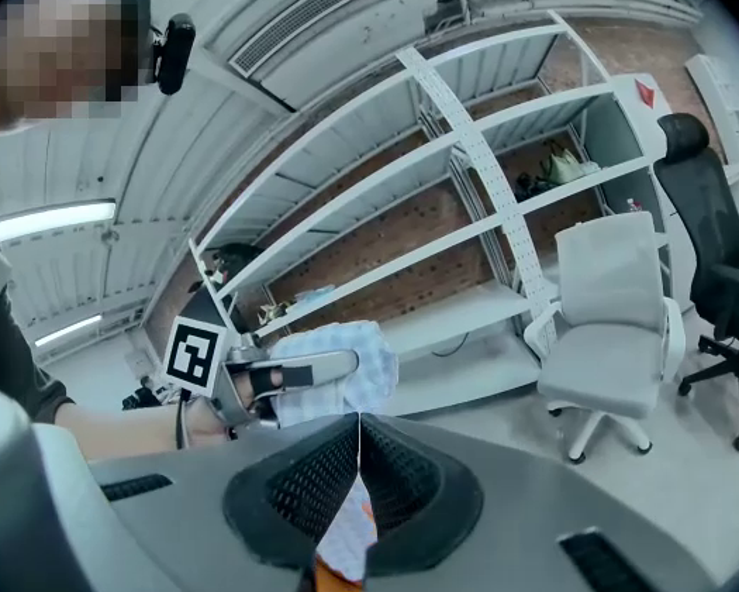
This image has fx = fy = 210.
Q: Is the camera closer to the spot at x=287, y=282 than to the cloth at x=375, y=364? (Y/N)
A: N
